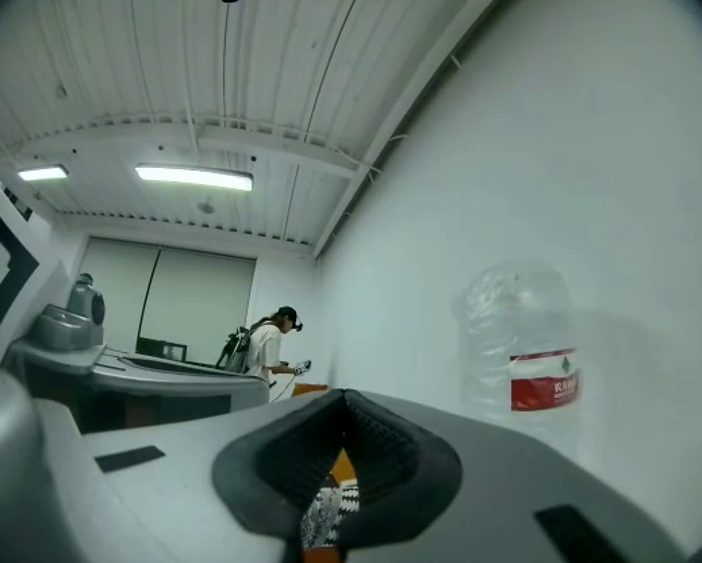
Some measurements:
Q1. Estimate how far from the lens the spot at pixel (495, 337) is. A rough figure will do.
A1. 0.3 meters

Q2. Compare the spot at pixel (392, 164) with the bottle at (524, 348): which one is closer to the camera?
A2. the bottle at (524, 348)

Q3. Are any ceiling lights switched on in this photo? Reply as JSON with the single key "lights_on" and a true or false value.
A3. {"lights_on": true}

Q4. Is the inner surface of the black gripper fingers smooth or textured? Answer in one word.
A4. Textured

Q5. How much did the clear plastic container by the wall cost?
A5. Can't tell from the photo.

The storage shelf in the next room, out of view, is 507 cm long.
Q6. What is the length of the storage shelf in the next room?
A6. 507 cm

